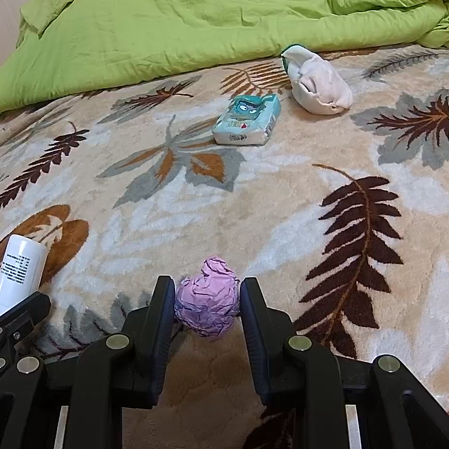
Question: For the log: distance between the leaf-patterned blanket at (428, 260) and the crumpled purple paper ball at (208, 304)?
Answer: Approximately 5.2 inches.

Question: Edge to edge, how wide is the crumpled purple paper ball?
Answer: That'd be about 1.2 inches.

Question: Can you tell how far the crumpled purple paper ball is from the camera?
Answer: It's about 4.4 inches away.

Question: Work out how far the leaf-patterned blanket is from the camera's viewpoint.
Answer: Estimated at 5.4 inches.

